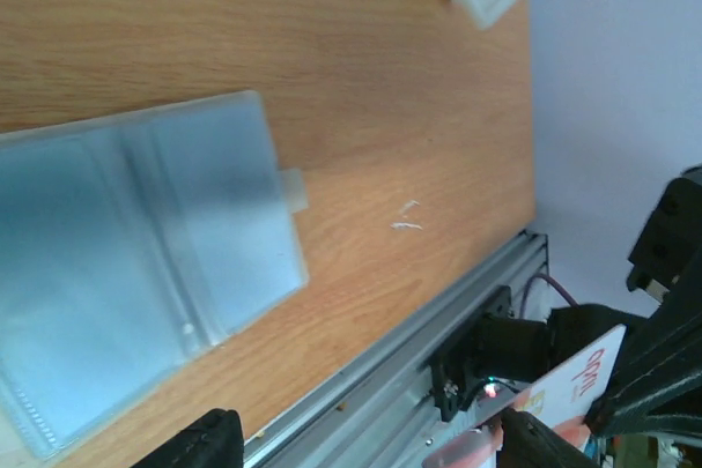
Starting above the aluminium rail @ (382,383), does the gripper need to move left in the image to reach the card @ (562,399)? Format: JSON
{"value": "no"}
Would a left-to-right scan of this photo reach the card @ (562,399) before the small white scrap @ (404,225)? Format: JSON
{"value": "no"}
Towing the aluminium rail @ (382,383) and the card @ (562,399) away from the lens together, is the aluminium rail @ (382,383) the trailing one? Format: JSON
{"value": "no"}
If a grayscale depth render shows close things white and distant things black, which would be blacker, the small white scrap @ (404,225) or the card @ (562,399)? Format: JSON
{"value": "the small white scrap"}
